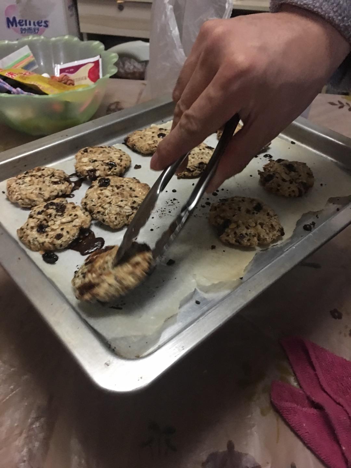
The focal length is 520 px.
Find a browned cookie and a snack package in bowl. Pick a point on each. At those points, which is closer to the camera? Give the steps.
Browned cookie: at (110, 275), depth ≈ 39.6 cm
Snack package in bowl: at (81, 70), depth ≈ 65.0 cm
Comparison: 39.6 < 65.0
Answer: browned cookie
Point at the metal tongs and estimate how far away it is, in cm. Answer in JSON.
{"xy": [187, 206], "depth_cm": 40.1}
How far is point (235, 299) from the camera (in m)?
0.39
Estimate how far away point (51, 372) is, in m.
0.42
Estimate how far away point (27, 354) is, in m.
0.43
